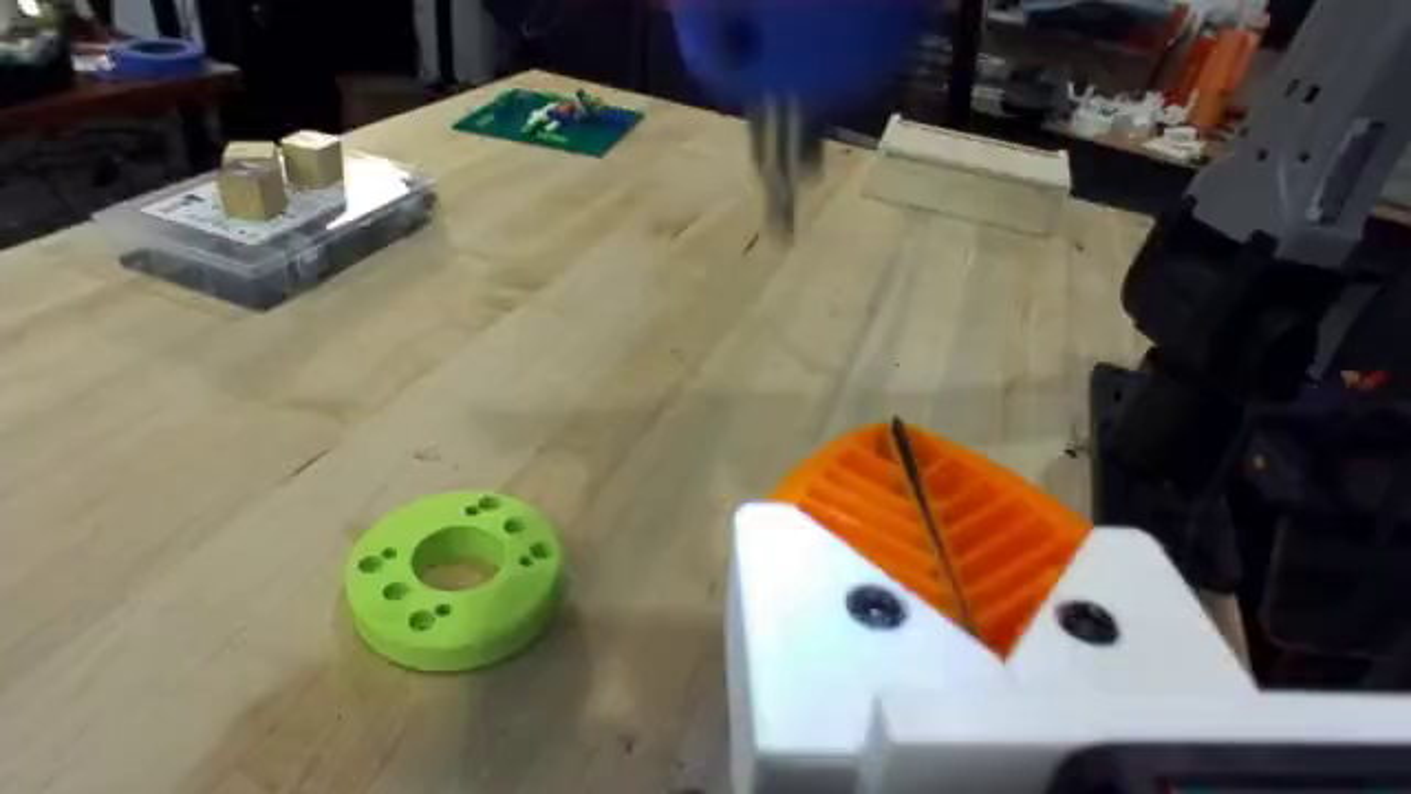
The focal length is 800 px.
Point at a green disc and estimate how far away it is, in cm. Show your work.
Pixel: (437, 629)
Endpoints: (345, 581), (561, 581)
Apparent size = 561 - 345 = 216 px
Real size: about 8.4 cm
Depth = focal length * real size / apparent size = 800 * 8.4 / 216 = 31.1 cm
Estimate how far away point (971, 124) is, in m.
1.666
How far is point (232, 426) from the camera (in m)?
0.412
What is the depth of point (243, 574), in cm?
33.8
